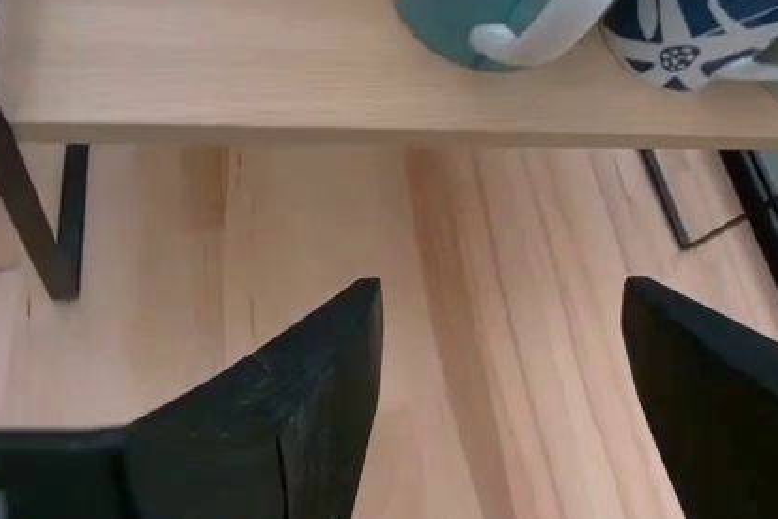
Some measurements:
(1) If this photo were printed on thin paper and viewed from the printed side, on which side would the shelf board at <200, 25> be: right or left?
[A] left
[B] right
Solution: A
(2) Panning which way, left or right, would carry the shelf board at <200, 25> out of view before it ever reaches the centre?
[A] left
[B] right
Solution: B
